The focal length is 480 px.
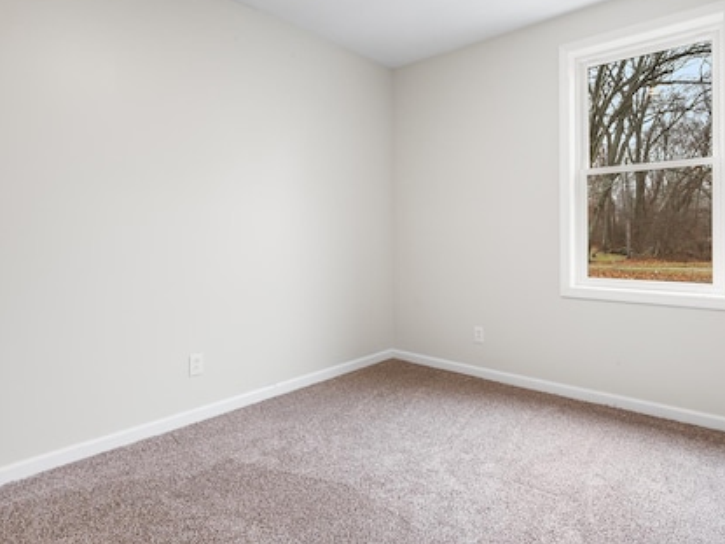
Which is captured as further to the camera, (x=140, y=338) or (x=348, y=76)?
(x=348, y=76)

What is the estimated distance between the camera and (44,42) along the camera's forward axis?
232 centimetres

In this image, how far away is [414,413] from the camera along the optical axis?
3030 mm

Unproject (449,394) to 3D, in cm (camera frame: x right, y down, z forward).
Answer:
(61, 83, 336)

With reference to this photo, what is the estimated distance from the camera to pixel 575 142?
10.2 feet

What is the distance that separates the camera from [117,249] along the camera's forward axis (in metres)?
2.63

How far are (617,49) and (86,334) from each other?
11.5ft

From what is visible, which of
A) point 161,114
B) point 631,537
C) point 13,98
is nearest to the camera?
point 631,537

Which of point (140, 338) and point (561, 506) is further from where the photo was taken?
point (140, 338)

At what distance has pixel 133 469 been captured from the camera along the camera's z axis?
2.45m

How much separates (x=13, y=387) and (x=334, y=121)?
2.53 metres

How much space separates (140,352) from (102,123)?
3.99ft

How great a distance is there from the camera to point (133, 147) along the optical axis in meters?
2.65

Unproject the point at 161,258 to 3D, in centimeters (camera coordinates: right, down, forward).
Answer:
(-111, -9, 281)

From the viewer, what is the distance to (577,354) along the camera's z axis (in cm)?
316

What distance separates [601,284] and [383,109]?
2.26 m

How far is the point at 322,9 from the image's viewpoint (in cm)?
309

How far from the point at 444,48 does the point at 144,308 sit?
9.19 feet

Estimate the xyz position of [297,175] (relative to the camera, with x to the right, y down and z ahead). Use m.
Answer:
(-0.45, -0.70, 3.47)

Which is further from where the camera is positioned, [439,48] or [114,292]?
[439,48]

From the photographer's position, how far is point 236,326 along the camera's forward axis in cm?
318

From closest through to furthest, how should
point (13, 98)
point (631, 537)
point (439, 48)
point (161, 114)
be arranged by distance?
point (631, 537) → point (13, 98) → point (161, 114) → point (439, 48)

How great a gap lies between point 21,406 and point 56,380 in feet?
0.53
